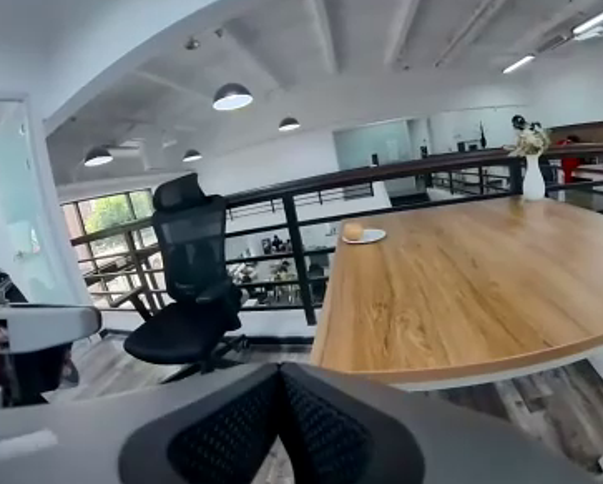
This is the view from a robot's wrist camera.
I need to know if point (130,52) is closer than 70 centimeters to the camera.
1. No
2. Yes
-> 1.
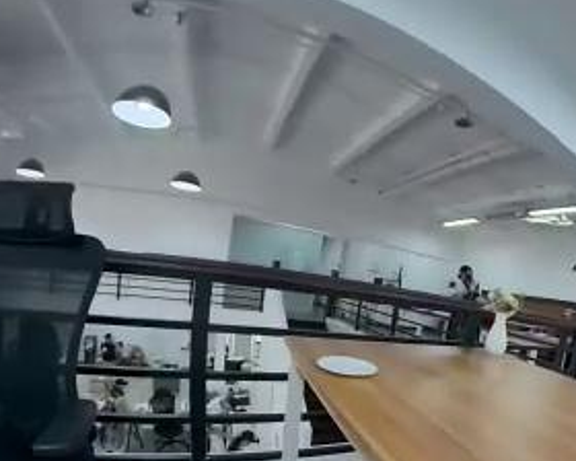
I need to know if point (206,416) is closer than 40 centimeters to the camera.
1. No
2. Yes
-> 1.
